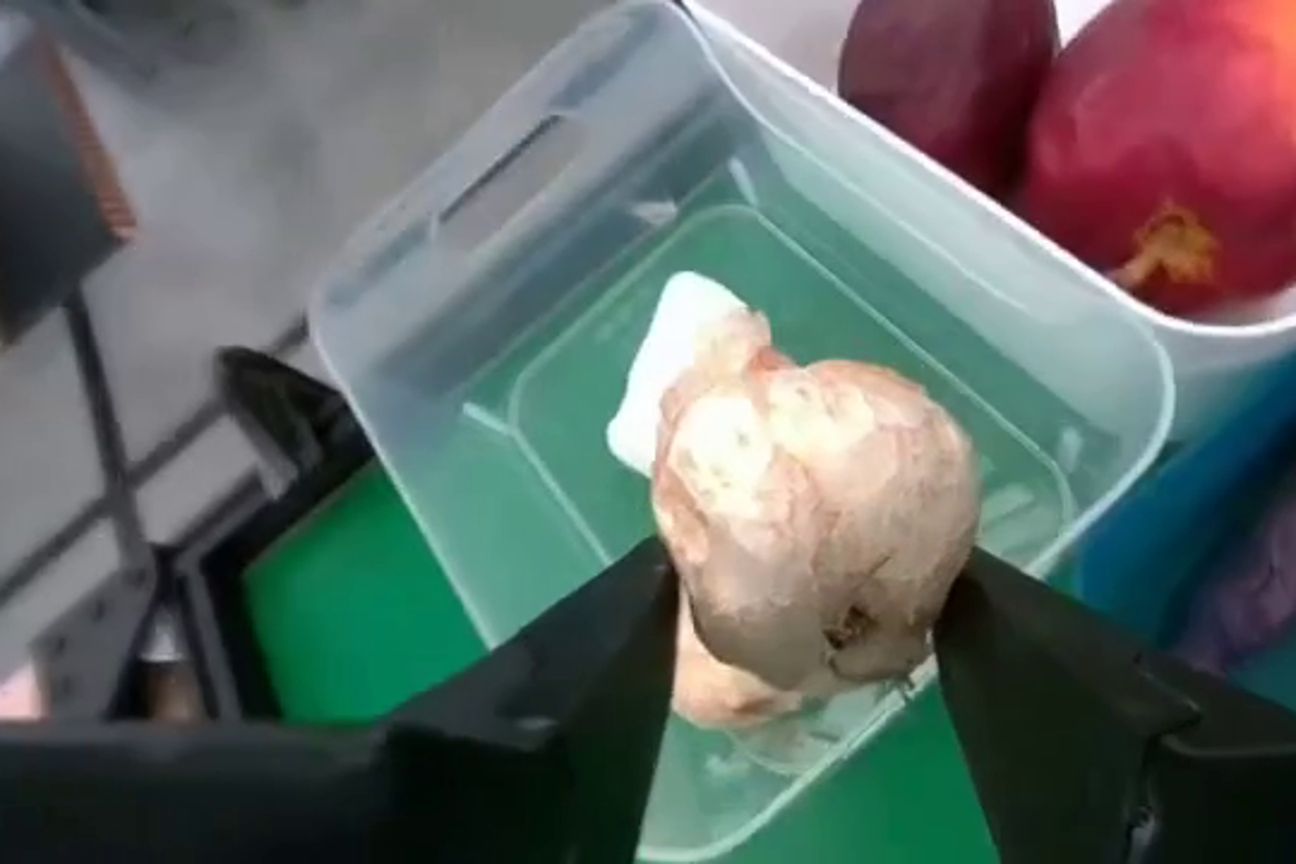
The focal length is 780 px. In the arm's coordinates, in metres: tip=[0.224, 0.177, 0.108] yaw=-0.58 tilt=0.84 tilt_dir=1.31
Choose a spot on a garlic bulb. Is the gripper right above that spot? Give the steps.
Garlic bulb: pixel (810, 541)
Going straight down, the gripper lands at: (810, 576)
Offset right in the image ≈ 0.007 m
Offset up in the image ≈ -0.003 m
Image right, in the arm's axes = (cos(yaw), sin(yaw)) = (cos(-0.58), sin(-0.58)) = (0.836, -0.548)
Image up, in the arm's axes = (-sin(yaw), cos(yaw)) = (0.548, 0.836)
Move = offset right · image right + offset up · image up = 0.007 · (0.836, -0.548) + (-0.003) · (0.548, 0.836) = (0.004, -0.006) m
Target = tip + move = (0.224, 0.177) + (0.004, -0.006) = (0.228, 0.171) m
Distance to move = √(0.004² + (-0.006)²) = 0.007 m
Lined up (within 0.02 m)? 0.007 < 0.02, so yes
